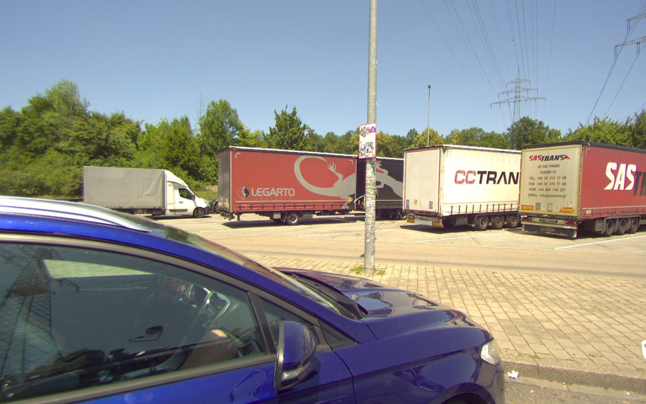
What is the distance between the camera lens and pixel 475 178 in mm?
16986

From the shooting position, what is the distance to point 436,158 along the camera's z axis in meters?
15.5

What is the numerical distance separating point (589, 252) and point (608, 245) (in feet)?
8.34

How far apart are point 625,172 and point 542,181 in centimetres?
485

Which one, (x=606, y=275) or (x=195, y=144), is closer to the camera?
(x=606, y=275)

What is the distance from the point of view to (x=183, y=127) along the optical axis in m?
43.3

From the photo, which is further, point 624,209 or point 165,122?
point 165,122

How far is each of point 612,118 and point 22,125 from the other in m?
65.1

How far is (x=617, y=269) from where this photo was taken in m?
7.60

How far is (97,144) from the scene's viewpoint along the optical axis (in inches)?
1449

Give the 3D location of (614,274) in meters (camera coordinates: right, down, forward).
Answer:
(6.14, 1.45, 7.17)

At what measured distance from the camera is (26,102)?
42664mm

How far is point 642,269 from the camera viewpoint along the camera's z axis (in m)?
7.96

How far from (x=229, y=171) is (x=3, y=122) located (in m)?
37.3

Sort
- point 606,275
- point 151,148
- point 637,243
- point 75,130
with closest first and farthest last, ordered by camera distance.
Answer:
point 606,275 < point 637,243 < point 75,130 < point 151,148

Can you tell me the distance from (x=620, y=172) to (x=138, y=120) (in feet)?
164

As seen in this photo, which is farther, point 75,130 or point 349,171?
point 75,130

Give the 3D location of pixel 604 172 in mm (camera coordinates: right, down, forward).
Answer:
(12647, -1253, 15367)

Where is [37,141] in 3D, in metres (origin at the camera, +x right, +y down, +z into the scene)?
(-32.61, -6.65, 39.53)

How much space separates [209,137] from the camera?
40.3m

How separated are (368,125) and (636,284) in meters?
5.32

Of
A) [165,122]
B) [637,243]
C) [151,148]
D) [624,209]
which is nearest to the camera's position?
[637,243]

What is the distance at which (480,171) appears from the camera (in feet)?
56.4
